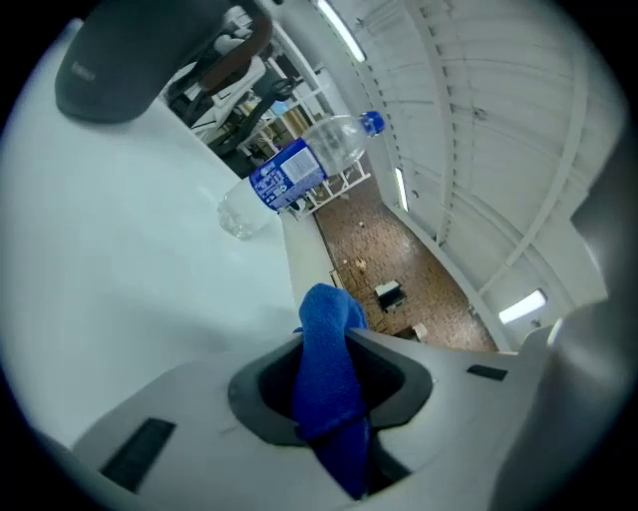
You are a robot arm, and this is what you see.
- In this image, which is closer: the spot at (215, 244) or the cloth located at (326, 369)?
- I'd say the cloth located at (326, 369).
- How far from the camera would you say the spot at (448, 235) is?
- That's 2.94 m.
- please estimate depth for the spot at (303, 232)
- I'd estimate 3.58 m.
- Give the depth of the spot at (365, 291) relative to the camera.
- Looks like 3.57 m.
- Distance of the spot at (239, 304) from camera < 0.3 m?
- yes
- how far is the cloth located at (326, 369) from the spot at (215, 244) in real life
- It's about 0.16 m.
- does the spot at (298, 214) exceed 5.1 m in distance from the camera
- no
